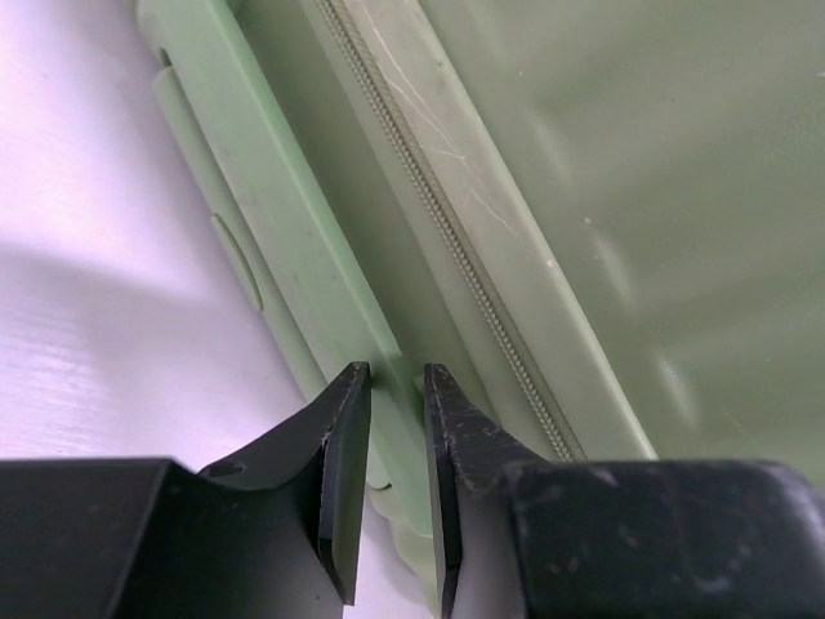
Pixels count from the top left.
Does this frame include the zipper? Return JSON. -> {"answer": true}
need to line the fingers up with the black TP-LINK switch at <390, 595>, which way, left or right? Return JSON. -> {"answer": null}
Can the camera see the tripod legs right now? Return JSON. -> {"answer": false}
